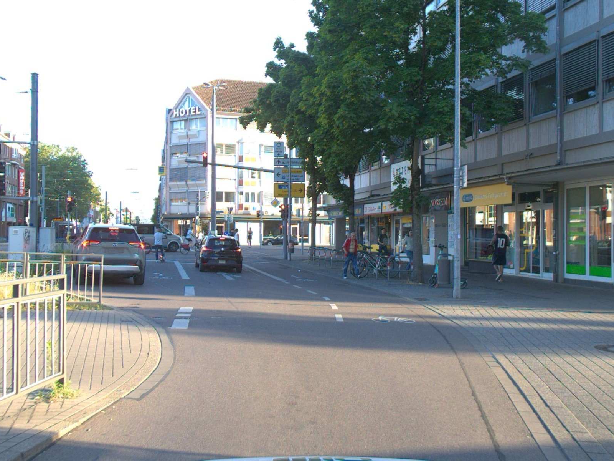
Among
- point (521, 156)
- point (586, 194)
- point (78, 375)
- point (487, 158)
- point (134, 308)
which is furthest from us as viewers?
point (487, 158)

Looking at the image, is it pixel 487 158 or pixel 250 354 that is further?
pixel 487 158

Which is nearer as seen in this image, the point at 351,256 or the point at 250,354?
the point at 250,354

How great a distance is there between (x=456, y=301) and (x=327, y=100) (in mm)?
6777

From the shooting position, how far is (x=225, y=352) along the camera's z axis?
7.59 m

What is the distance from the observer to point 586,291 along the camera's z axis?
54.8 ft

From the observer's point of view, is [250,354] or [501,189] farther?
[501,189]

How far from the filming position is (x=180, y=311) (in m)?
11.3

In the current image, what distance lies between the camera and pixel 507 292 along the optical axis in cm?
1689

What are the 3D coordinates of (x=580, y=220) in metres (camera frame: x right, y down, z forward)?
(8.53, -0.30, 19.61)

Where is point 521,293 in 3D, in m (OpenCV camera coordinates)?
(5.71, 1.59, 16.69)

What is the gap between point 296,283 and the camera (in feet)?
66.0

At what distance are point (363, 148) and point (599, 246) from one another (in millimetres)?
8135

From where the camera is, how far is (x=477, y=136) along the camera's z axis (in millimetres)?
24806

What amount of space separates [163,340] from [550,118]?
1618 centimetres

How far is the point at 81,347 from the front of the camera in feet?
24.5

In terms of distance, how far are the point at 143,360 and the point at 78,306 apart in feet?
17.0

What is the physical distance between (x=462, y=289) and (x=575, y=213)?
15.9 ft

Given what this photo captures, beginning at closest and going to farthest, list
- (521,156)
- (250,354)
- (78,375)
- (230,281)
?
(78,375) < (250,354) < (230,281) < (521,156)

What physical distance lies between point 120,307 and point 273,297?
157 inches

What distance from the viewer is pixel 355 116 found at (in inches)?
668

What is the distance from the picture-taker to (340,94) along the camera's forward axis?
1743 cm

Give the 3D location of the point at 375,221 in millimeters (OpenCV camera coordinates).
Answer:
(4080, -524, 37081)
